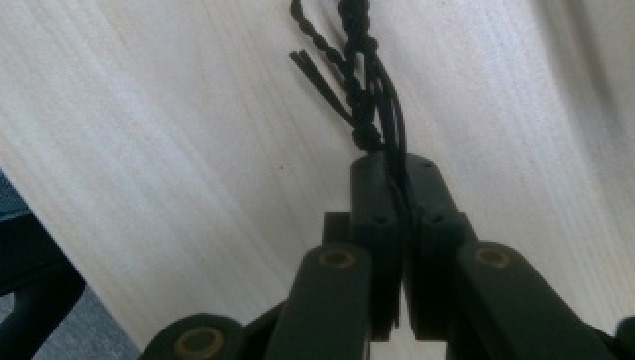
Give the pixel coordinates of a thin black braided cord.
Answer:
[352,32]

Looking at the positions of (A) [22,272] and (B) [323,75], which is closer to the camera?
(B) [323,75]

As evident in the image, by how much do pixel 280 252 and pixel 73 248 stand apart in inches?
2.43

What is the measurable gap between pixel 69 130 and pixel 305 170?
6.7 cm

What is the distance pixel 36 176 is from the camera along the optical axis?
0.422 ft

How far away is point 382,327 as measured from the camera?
8.1 centimetres

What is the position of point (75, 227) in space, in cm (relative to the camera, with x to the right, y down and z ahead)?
(-7.1, 1.4, 13.3)

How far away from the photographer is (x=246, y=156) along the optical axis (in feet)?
0.409

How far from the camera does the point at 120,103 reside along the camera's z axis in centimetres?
12.2

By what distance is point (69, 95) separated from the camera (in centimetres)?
12.2

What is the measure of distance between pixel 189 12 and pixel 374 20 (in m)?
0.049

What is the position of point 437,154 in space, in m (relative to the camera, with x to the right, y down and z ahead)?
(0.035, -0.007, 0.122)

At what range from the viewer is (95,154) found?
127mm

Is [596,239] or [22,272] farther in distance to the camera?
[22,272]

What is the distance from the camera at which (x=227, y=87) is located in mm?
119

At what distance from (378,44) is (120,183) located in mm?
84

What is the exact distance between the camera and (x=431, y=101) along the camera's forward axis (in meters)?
0.118
